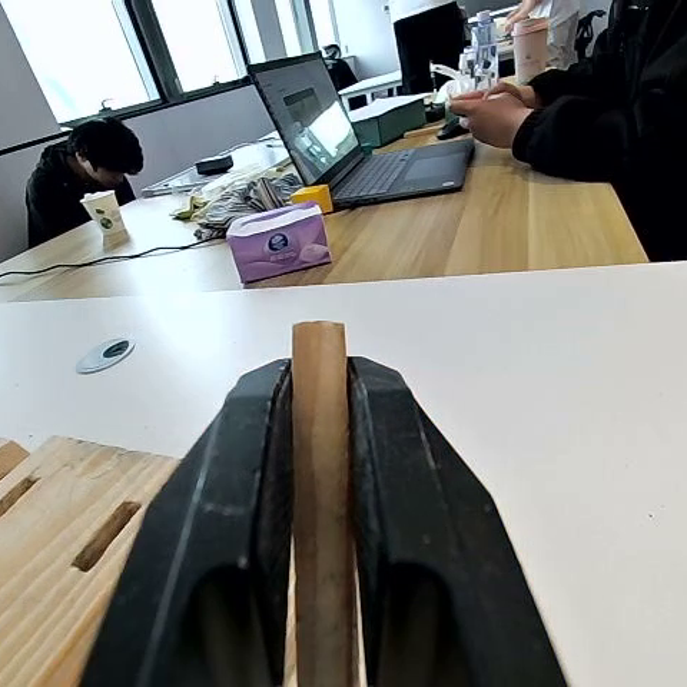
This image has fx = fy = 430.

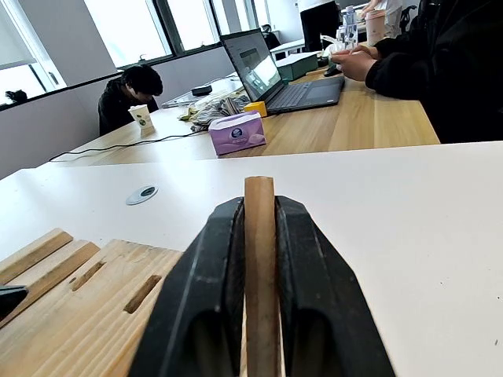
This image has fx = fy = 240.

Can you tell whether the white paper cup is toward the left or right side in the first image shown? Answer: right
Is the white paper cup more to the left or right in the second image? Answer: right
